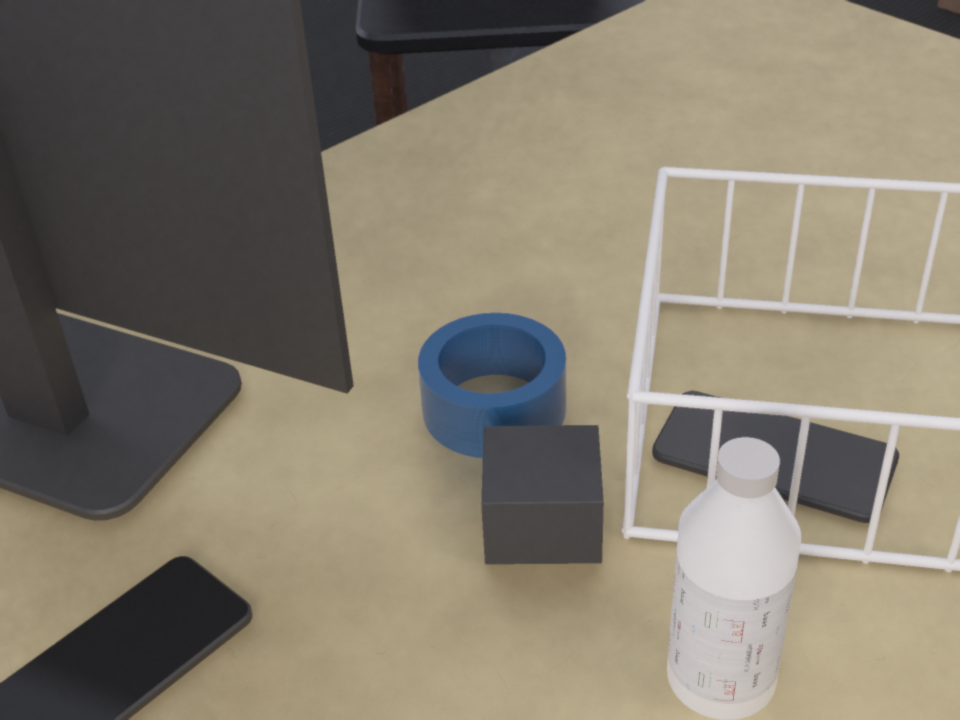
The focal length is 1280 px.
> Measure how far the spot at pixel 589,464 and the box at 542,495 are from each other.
4.0 cm.
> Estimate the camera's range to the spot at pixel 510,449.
81.6 cm.
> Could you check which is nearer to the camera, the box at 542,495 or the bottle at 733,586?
The bottle.
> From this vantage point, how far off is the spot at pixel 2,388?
91.3 cm.
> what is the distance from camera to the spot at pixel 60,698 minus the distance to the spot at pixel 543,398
-13.2 cm.
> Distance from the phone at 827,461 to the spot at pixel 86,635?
49.1 cm.
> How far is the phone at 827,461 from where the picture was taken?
86.4 cm.
